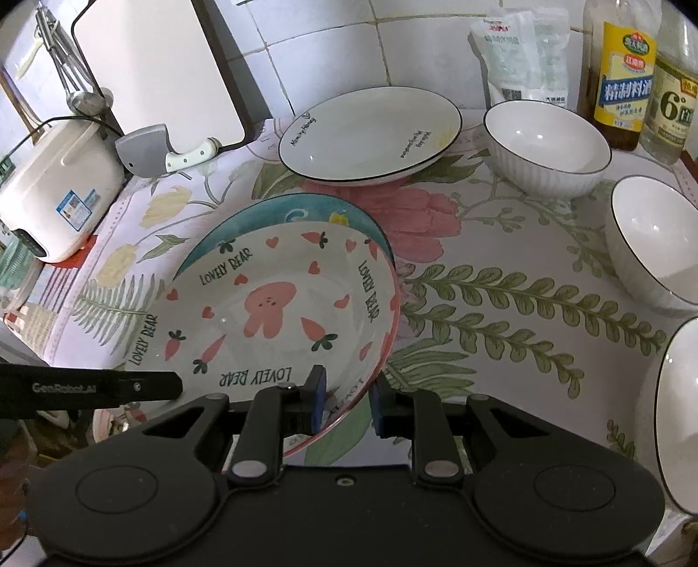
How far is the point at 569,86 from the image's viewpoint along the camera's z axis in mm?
260

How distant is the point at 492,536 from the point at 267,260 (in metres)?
0.219

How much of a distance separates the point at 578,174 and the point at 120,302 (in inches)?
19.25

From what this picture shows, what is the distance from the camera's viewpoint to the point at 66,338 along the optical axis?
34.6 centimetres

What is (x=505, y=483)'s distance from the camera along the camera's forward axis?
0.049m

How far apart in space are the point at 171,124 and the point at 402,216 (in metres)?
0.415

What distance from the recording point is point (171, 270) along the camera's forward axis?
0.332m

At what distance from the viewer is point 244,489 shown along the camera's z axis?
5.1 centimetres

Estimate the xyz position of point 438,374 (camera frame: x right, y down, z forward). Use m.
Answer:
(0.060, 0.046, 0.202)

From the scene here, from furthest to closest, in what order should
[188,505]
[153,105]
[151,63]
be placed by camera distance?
[153,105], [151,63], [188,505]

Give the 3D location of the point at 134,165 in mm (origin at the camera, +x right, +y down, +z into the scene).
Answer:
(-399, -260, 479)

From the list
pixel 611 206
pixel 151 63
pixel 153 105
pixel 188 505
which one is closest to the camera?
pixel 188 505

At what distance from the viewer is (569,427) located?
159 millimetres

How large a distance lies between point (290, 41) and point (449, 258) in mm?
353

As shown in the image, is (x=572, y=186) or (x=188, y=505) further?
(x=572, y=186)

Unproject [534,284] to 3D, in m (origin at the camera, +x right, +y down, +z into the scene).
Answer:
(0.141, -0.014, 0.213)

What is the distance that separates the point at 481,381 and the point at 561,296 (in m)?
0.092

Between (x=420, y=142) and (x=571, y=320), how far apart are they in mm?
242

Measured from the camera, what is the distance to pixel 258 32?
0.308 metres

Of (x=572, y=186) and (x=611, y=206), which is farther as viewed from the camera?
(x=572, y=186)

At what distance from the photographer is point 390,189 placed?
11.72 inches

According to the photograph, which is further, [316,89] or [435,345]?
[316,89]

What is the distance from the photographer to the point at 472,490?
0.165 feet
